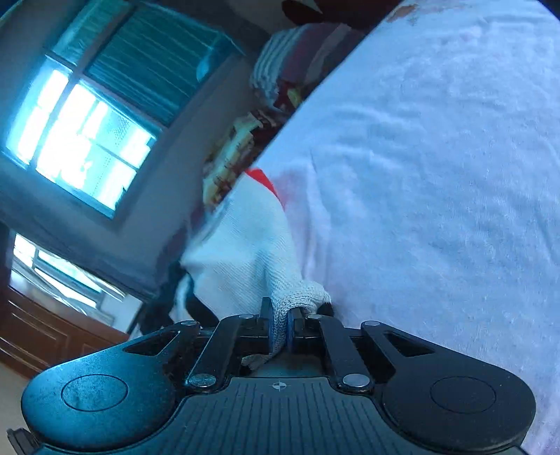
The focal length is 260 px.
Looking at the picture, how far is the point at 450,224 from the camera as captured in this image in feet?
0.462

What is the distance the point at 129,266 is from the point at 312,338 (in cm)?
208.2

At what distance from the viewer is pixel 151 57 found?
1278 mm

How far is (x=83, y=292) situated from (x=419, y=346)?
423.3 centimetres

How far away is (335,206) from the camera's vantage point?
0.220m

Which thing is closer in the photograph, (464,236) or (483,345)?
(483,345)

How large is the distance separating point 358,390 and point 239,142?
1163 mm

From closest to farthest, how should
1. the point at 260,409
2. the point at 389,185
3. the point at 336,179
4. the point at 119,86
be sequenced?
the point at 260,409, the point at 389,185, the point at 336,179, the point at 119,86

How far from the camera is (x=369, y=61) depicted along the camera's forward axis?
0.297 meters

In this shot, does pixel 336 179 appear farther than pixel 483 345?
Yes

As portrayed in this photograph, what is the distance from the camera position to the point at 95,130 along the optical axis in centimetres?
139.4

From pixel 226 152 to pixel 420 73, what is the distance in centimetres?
109.6

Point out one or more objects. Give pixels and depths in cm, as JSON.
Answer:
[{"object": "pale bed", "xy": [438, 175], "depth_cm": 15.9}]

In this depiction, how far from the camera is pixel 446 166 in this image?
0.155m

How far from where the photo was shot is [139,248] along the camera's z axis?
1805mm

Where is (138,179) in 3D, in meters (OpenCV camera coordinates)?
(-1.014, -0.451, 1.609)

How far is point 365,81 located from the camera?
0.917 feet

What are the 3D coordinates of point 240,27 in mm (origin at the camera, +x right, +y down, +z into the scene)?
(-265, -1384, 1233)
